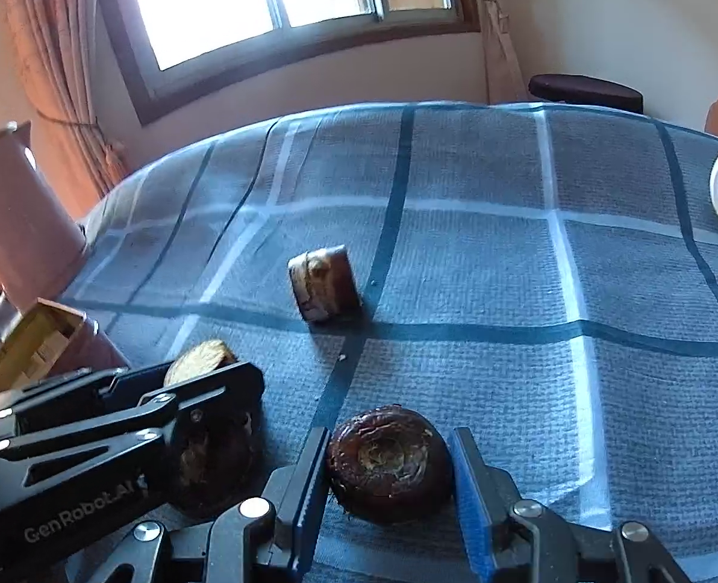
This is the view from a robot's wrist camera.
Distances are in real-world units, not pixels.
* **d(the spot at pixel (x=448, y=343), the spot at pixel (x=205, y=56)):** 132.2 cm
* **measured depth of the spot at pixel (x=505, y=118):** 24.5 cm
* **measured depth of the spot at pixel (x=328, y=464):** 9.9 cm
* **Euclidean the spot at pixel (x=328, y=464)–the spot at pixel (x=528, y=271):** 14.3 cm
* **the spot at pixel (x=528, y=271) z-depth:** 18.2 cm
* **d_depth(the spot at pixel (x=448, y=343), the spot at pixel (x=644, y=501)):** 7.8 cm
